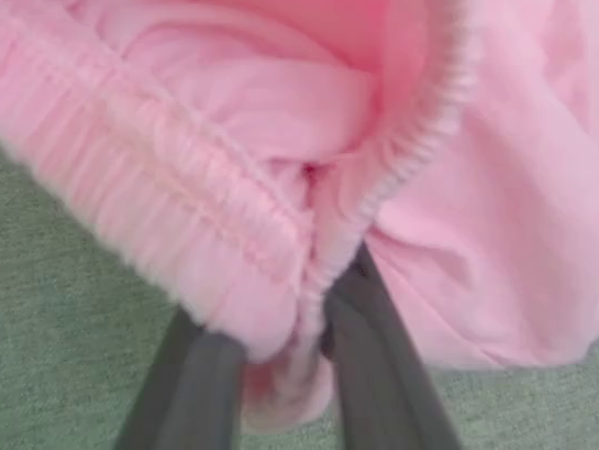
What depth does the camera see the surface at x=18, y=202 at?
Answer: 4.6 inches
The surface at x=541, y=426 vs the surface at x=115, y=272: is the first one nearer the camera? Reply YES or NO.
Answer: NO
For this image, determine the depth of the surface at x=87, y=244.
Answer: 4.7 inches
